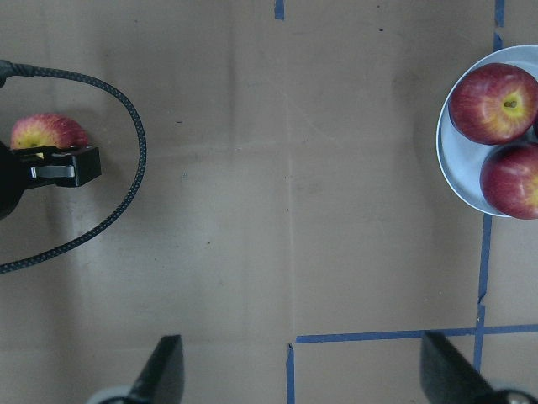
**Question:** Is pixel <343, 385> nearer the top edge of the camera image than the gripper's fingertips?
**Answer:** no

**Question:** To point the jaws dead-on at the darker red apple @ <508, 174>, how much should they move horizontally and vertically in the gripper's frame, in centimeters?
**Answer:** right 22.7 cm, then up 6.2 cm

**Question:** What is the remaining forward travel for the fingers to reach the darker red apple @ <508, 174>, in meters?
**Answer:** approx. 0.243 m

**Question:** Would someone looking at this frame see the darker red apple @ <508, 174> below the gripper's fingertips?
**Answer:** no

